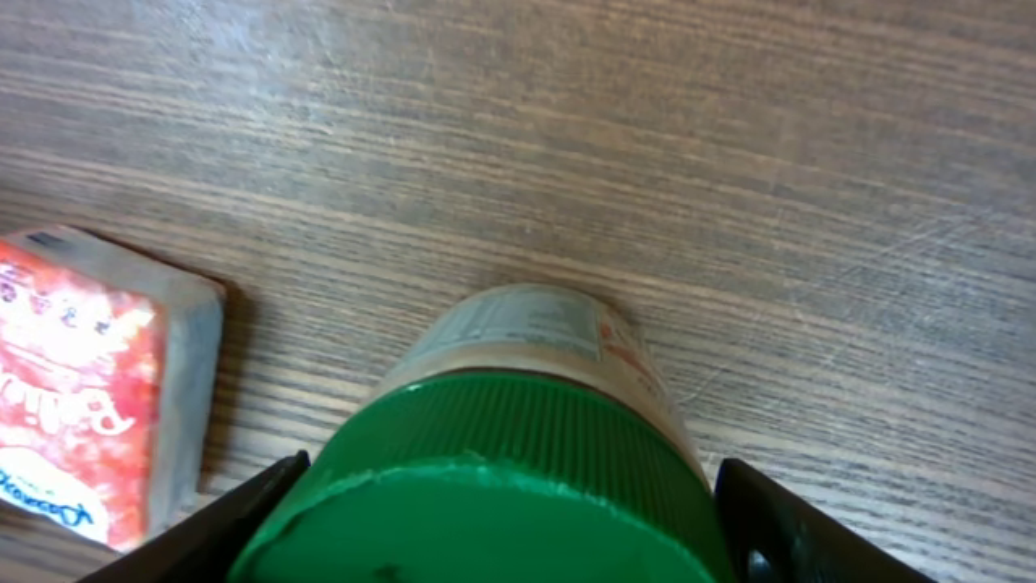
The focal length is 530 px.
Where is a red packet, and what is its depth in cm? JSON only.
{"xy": [81, 389], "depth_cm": 12.3}
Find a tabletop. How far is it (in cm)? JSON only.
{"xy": [680, 114], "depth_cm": 11.9}
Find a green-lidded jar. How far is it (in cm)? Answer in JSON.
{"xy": [534, 347], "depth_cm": 8.7}
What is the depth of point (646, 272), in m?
0.129
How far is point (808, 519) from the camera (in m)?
0.069
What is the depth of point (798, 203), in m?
0.121
